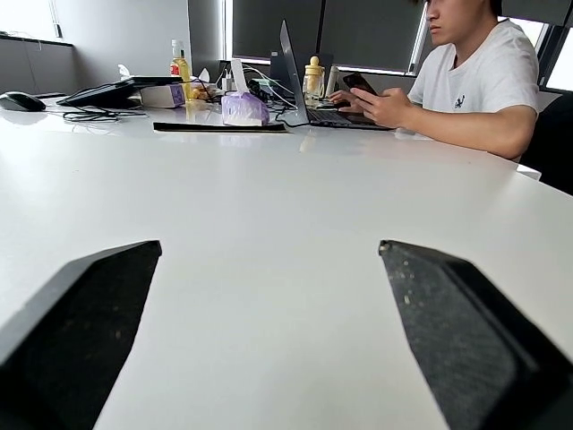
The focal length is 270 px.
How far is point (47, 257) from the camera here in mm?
169

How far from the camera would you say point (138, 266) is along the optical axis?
0.284ft

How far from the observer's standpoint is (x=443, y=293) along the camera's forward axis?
0.066m

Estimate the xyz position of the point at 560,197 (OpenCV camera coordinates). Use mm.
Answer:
(362, -42, 347)

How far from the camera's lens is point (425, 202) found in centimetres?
29.7

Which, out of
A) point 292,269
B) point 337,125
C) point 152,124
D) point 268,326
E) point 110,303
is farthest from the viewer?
point 337,125

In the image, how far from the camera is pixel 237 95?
1.883ft

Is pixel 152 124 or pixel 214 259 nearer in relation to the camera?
pixel 214 259

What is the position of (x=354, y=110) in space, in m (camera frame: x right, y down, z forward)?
(0.210, -0.333, 0.757)

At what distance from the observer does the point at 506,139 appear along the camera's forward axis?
1.727 ft

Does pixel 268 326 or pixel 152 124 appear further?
pixel 152 124

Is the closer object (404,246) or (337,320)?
(404,246)

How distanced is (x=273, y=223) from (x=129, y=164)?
0.214 m

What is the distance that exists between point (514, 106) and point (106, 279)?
738mm

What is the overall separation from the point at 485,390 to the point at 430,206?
27.1 cm

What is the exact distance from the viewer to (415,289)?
0.078m

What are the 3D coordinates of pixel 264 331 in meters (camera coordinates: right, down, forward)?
(-0.007, 0.050, 0.134)

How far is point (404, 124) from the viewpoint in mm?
660

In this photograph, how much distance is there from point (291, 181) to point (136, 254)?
253 mm

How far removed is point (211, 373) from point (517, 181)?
0.492 metres

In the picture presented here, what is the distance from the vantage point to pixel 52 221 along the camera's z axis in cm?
20.6

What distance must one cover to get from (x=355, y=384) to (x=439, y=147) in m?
0.606

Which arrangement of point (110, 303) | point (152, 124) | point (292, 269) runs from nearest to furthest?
1. point (110, 303)
2. point (292, 269)
3. point (152, 124)
